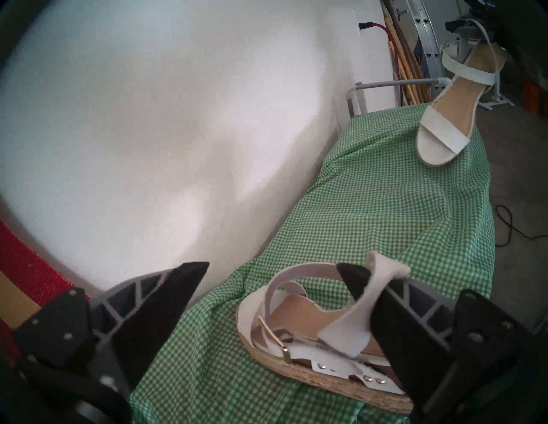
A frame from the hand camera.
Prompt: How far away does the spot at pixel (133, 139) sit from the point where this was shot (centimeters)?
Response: 20.9 centimeters.

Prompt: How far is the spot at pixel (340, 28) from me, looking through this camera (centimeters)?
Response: 58.4 centimeters.

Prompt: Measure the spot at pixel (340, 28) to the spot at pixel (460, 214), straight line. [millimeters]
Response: 687 millimeters.

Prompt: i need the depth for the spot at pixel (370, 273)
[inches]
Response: 3.5 inches.

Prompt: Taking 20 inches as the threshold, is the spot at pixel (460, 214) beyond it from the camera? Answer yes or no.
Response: No.

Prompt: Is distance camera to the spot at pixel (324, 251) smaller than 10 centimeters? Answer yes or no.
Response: No.

